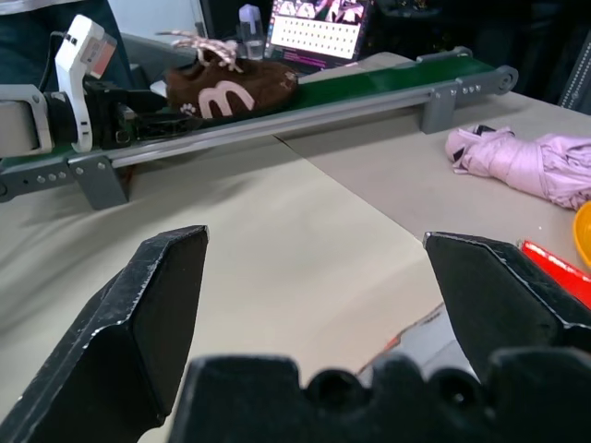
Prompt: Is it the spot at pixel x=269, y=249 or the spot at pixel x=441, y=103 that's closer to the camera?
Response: the spot at pixel x=269, y=249

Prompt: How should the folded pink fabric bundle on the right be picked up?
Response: Pinch it gently around its middle so that it stays bundled as it is lifted.

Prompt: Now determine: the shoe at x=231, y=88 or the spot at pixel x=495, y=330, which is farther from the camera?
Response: the shoe at x=231, y=88

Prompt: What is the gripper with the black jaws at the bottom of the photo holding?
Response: Nothing

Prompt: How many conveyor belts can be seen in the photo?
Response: One

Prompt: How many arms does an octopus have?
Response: Eight

